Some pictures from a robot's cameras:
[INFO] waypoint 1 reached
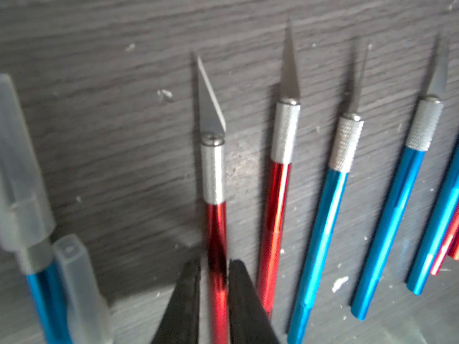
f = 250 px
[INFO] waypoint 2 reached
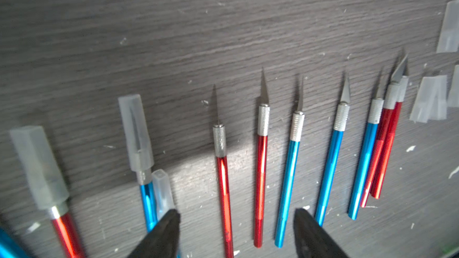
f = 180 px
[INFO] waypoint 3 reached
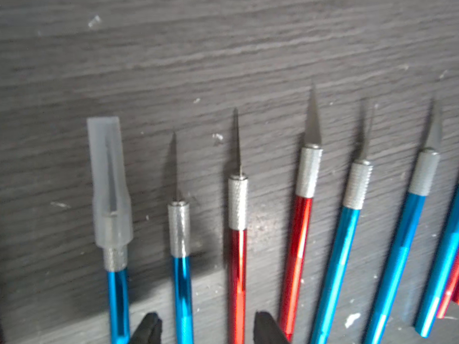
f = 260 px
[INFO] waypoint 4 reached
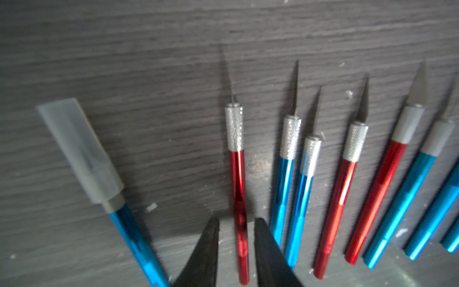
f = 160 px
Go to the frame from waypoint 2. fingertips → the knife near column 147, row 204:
0.05 meters.
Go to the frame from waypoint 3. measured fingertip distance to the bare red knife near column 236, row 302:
0.02 meters.
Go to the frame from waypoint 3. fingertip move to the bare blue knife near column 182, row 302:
0.01 meters left, 0.00 meters up and 0.01 meters forward.
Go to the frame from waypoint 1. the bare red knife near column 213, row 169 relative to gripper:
0.00 meters right, 0.04 meters up and 0.00 meters forward.
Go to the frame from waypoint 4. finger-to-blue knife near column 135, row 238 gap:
0.05 meters.
